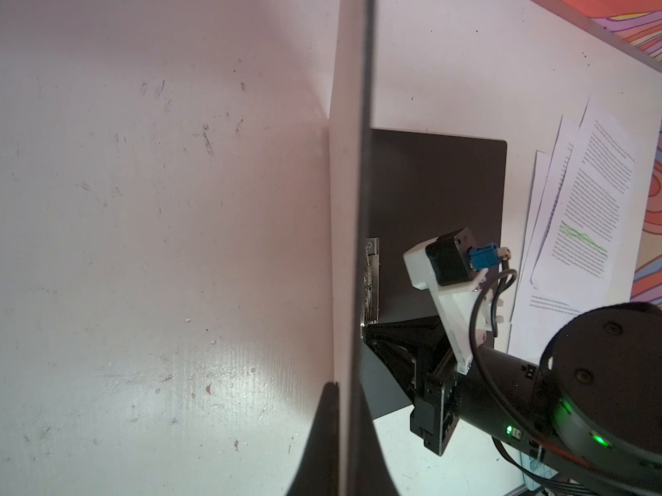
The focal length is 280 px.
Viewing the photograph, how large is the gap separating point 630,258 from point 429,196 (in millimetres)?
544

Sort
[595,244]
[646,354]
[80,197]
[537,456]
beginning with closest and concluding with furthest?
[646,354], [537,456], [80,197], [595,244]

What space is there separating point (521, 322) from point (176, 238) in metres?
0.47

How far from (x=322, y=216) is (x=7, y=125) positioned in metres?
0.22

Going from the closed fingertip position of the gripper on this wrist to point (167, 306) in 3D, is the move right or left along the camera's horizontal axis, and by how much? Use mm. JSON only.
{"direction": "left", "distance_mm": 132}

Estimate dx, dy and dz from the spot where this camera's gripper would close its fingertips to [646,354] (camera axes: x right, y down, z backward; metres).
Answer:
(0.135, -0.007, -0.023)

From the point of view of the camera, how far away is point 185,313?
232 mm

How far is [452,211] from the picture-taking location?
0.33 m

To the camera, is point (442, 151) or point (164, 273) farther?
point (442, 151)

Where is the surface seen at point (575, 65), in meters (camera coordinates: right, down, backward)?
(0.354, -0.248, -0.392)

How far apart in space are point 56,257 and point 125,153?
0.08 metres

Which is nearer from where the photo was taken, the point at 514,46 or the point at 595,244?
the point at 514,46

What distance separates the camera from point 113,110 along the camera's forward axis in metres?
0.19

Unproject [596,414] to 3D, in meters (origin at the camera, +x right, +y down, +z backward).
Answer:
(0.109, 0.064, -0.113)

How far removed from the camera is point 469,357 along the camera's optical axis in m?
0.20

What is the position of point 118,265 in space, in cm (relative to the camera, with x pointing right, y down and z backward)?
(-15.7, 1.2, -20.8)

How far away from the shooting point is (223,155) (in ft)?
0.74

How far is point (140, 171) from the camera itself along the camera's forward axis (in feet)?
0.67

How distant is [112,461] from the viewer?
0.23 metres

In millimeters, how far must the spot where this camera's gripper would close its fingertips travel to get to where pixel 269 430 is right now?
226

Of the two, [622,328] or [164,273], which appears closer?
[622,328]

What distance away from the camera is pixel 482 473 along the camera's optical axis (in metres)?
0.44

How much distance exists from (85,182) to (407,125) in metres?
0.28

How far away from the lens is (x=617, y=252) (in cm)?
51.7

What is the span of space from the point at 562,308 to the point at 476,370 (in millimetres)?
391

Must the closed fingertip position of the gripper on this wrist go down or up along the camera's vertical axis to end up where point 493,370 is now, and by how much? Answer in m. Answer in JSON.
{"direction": "down", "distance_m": 0.032}

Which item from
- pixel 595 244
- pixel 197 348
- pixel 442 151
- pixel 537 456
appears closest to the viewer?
pixel 537 456
